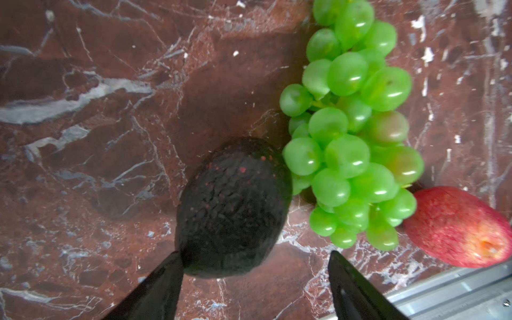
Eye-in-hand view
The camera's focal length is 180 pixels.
In the picture, would the small red fruit located at (459, 230) be moved right or left to get to the dark avocado?
Left

Quick one: down or up in the image to get the gripper lined up with the dark avocado?
Up

Using the dark avocado as the baseline, is the small red fruit located at (459, 230) closer to the camera or farther from it?
Farther

